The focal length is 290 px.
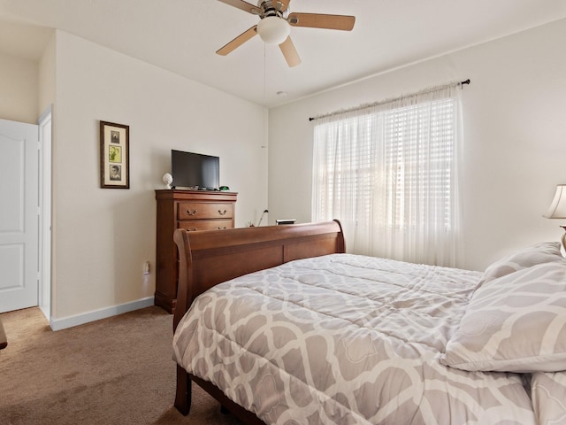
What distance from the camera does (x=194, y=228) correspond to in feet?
10.6

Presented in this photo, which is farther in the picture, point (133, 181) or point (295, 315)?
point (133, 181)

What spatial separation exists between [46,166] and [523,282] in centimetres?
414

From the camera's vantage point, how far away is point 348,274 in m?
1.89

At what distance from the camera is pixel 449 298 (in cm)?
138

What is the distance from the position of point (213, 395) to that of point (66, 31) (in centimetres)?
329

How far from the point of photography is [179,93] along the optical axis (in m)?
3.54

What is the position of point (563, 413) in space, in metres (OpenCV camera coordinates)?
(0.64, 0.46, 0.65)

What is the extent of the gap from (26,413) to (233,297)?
4.55 feet

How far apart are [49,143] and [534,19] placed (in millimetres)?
4802

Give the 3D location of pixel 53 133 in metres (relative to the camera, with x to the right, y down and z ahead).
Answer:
(-2.12, -0.73, 2.65)

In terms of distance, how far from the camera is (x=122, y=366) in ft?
6.75

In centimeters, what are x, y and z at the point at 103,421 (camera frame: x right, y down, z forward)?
(-96, 112, 153)

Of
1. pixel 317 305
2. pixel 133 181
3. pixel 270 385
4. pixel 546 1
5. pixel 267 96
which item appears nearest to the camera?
pixel 270 385

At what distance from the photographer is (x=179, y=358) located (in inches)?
57.3

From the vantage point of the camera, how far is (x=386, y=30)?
257 cm

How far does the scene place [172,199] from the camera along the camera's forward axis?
3051 millimetres

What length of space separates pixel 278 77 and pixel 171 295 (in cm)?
287

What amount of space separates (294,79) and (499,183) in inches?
99.9

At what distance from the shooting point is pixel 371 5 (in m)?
2.25

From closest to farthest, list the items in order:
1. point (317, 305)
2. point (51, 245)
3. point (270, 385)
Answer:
point (270, 385) < point (317, 305) < point (51, 245)

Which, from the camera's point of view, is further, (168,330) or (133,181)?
(133,181)
